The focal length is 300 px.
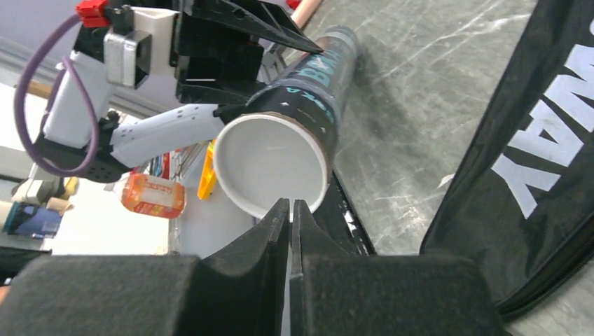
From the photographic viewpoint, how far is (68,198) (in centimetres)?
253.4

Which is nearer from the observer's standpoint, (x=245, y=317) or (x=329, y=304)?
(x=329, y=304)

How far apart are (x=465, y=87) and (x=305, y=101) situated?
0.256 meters

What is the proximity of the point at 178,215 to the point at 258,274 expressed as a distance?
875 millimetres

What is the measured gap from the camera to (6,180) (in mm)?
2549

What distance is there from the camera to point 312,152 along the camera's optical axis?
0.152 meters

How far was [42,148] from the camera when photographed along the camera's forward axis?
0.425m

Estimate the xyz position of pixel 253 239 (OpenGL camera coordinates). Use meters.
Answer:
(-0.015, -0.022, -0.093)

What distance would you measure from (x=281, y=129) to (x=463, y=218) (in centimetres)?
22.5

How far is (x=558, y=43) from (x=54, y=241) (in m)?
2.963

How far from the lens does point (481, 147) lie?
300 millimetres

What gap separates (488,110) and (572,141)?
0.252 feet

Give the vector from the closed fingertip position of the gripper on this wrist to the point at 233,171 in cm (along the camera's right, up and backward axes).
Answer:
(-3.3, 1.6, -2.2)

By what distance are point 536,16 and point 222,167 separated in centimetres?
34.4

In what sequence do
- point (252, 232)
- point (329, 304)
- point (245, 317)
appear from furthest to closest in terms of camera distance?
point (252, 232) > point (245, 317) > point (329, 304)

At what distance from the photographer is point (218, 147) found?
0.159m

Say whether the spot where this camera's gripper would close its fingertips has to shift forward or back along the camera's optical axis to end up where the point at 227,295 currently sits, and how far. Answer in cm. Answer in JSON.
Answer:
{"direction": "back", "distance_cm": 10.3}

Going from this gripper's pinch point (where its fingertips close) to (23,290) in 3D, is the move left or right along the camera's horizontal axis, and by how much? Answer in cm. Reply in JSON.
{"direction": "left", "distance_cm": 2.3}

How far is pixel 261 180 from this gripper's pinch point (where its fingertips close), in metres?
0.030

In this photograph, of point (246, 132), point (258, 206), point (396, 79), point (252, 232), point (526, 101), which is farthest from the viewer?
point (396, 79)

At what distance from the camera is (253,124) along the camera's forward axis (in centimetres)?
15.1

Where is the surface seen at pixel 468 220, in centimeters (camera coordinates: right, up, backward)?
(15.6, -5.1, -28.5)

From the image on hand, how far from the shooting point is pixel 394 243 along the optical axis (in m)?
0.347

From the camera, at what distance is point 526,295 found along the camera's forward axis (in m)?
0.232

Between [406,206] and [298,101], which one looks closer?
[298,101]

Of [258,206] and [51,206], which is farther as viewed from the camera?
[51,206]

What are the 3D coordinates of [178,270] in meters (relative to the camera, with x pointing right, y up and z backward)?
(-0.013, -0.011, -0.032)
